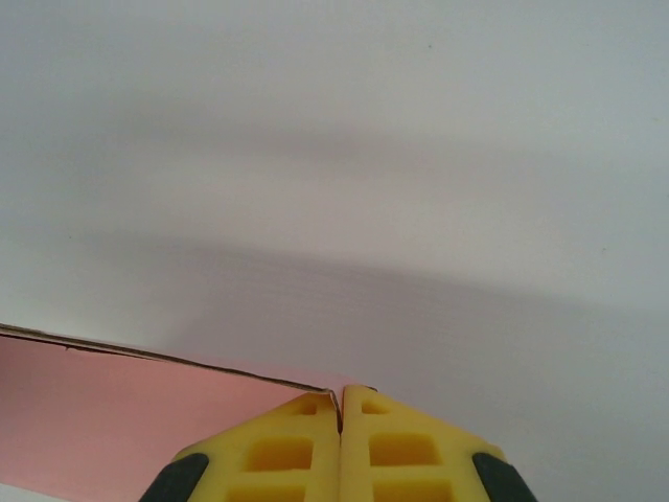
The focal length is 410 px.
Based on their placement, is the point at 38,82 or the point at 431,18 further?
the point at 38,82

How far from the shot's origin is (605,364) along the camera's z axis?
7.54 inches

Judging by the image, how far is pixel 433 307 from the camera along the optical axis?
0.220 metres

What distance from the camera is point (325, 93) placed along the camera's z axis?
0.319m

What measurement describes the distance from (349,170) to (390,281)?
87mm

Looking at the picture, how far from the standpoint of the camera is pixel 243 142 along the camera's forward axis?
30.9cm

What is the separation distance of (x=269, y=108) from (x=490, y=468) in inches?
12.18

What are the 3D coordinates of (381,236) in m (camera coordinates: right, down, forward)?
(0.027, -0.008, 0.248)

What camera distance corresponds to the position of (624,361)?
0.191 metres

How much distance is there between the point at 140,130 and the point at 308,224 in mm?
185

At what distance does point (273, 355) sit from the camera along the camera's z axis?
0.733 ft

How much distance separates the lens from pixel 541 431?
183 millimetres

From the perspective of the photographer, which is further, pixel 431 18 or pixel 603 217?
pixel 431 18

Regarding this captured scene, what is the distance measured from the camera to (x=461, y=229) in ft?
0.788

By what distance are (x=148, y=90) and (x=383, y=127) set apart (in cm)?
22.2

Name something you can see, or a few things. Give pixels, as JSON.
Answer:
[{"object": "box", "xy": [125, 418]}]

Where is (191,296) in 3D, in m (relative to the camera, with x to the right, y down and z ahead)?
(-0.089, 0.028, 0.251)

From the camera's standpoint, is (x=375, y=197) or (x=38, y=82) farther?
(x=38, y=82)
